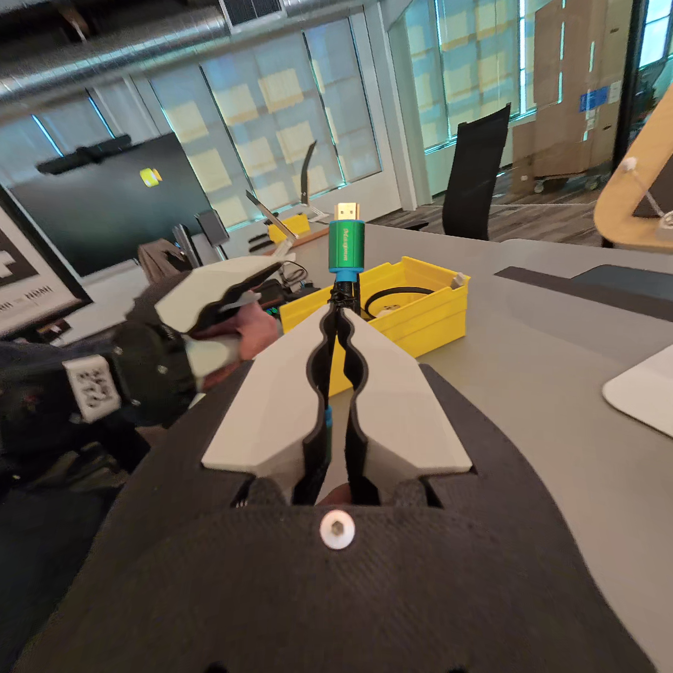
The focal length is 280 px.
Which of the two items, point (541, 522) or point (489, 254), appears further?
point (489, 254)

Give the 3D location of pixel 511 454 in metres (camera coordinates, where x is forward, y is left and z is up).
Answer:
(0.067, -0.041, -0.028)

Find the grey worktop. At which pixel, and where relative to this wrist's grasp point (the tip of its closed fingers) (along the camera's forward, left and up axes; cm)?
(528, 419), offset (15.5, -20.9, -10.5)

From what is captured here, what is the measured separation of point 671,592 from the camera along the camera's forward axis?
0.178 m

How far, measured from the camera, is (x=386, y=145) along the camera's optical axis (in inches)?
186.69

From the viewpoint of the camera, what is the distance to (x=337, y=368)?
1.376 feet

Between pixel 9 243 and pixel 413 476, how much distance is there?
0.850 metres

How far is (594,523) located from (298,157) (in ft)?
17.386

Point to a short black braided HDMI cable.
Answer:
[329,364]

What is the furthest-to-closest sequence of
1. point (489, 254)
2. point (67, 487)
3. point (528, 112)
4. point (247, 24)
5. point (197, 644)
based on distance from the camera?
point (528, 112) → point (247, 24) → point (67, 487) → point (489, 254) → point (197, 644)

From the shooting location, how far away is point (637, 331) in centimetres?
36.0

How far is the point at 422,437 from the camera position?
0.231ft

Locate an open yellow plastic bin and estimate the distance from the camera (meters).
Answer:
(429, 317), 0.421 meters

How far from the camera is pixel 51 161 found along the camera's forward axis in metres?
2.659

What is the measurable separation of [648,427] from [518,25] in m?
6.797

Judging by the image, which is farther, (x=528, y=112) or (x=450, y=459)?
(x=528, y=112)

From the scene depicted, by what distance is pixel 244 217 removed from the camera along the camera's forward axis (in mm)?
4584

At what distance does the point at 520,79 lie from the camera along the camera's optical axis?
4.477 meters

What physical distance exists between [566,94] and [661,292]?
146.53 inches

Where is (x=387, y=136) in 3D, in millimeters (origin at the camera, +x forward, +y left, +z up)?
(4695, -854, 3325)
